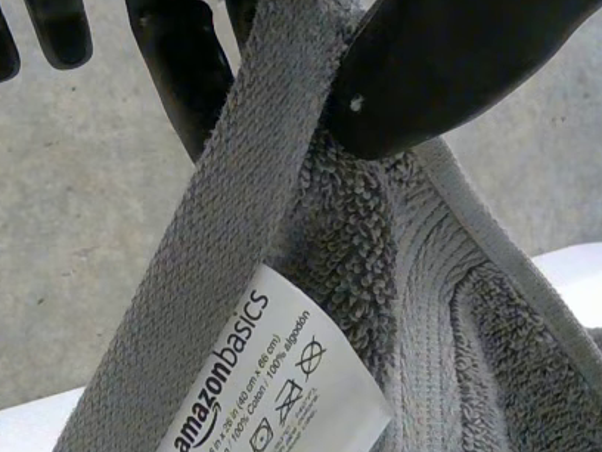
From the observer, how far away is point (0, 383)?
0.557m

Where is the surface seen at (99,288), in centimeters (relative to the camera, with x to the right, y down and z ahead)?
(-21.9, 6.8, 61.1)

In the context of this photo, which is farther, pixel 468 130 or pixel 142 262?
pixel 468 130

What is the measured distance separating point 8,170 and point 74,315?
16.6 centimetres

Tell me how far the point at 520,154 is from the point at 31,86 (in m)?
0.724

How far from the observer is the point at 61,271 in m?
0.590

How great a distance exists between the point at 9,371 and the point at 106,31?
37.8 centimetres

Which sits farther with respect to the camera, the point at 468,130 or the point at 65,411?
the point at 468,130

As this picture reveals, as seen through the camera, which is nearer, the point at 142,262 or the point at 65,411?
the point at 65,411

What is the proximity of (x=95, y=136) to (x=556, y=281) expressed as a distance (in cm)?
58.5

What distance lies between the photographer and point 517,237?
3.091 feet

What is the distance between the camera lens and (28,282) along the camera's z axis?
22.58 inches

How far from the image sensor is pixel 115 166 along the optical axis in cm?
62.2

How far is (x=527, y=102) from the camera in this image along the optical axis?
0.959m

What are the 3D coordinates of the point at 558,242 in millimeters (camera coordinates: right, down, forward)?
(417, 28, 991)

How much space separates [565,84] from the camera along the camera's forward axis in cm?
100.6

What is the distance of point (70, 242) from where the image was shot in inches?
23.45

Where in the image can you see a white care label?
(275, 423)
